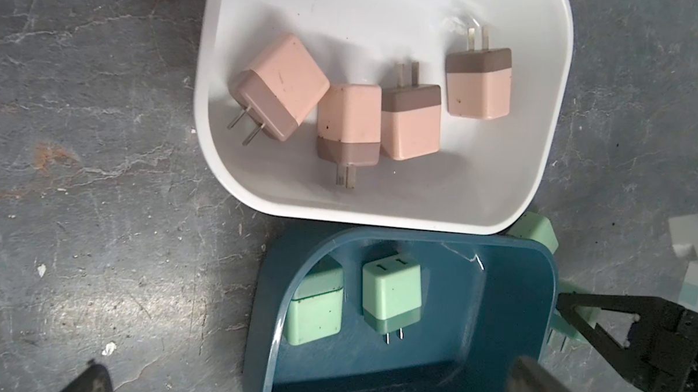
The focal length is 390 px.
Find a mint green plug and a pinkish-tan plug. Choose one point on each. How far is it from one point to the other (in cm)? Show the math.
Mint green plug: pixel (390, 276), depth ≈ 28.6 cm
Pinkish-tan plug: pixel (348, 143), depth ≈ 23.5 cm
Offset in the image plane ≈ 9.5 cm
Depth offset = 28.6 − 23.5 = 5.1 cm
Straight-line distance = √(offset in the image plane² + depth offset²) = √(9.5² + 5.1²) = 10.8 cm
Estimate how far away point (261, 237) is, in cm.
26.1
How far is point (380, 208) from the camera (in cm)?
24.1
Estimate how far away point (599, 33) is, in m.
0.375
